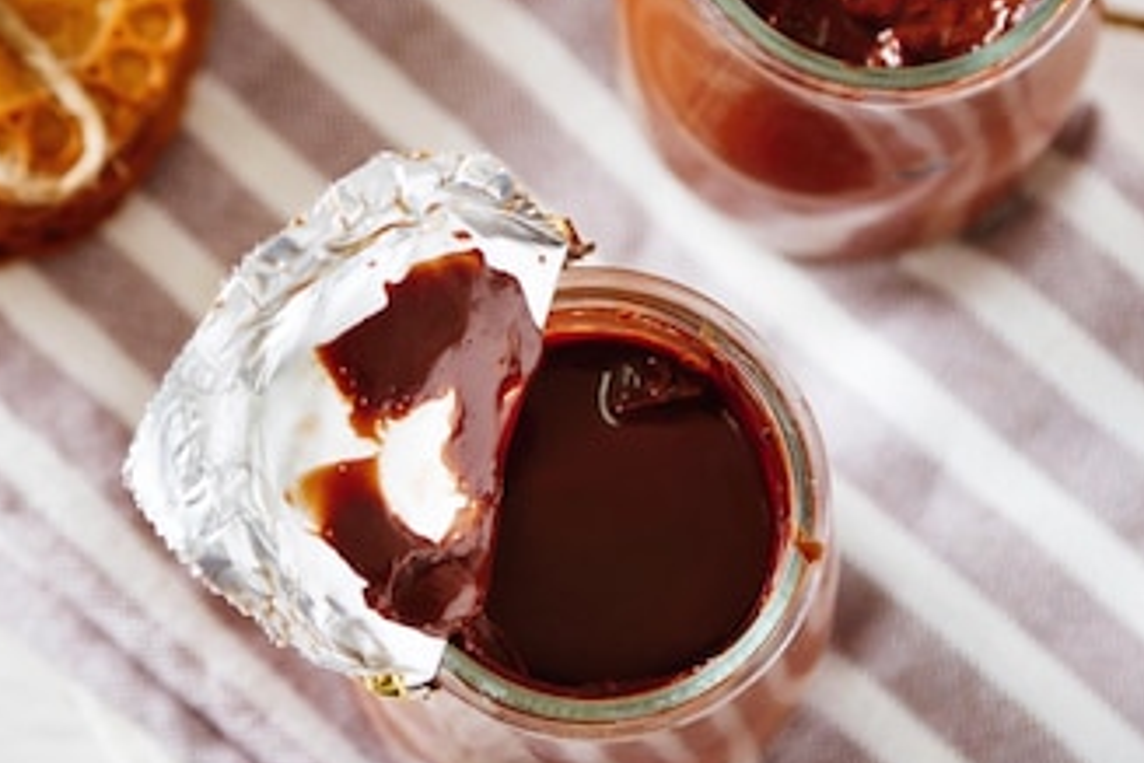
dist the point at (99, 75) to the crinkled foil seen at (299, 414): 0.096 m
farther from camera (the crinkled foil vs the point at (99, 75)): the point at (99, 75)
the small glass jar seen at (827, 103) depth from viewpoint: 0.478 m
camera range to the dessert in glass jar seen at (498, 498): 0.453 m
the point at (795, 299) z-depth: 0.536 m
